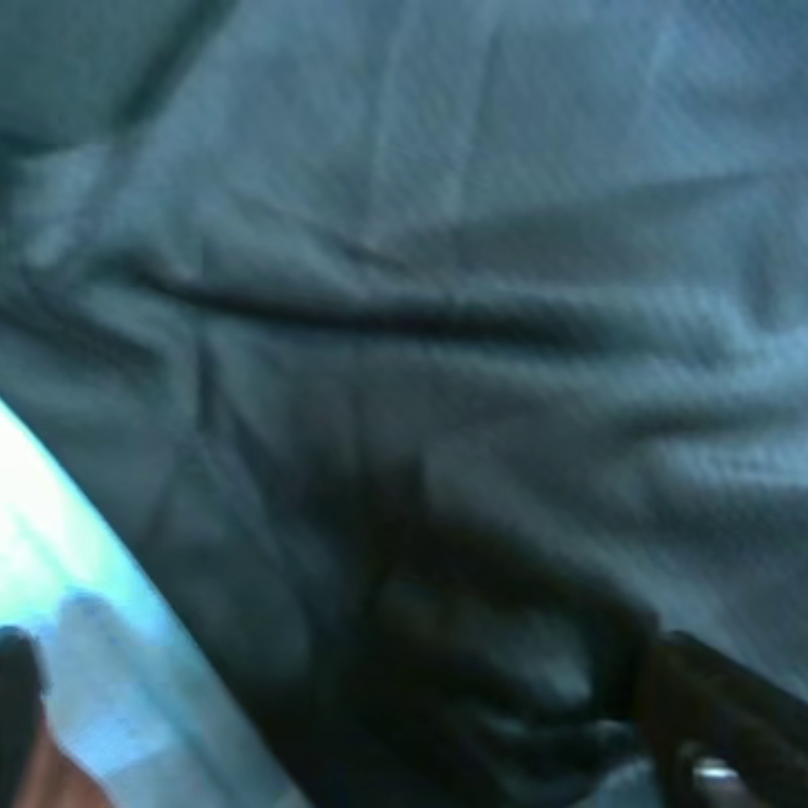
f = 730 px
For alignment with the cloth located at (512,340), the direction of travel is right.
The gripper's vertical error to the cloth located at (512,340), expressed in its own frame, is 3.6 cm up.
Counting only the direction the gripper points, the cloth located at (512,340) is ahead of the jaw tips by 2.6 cm.
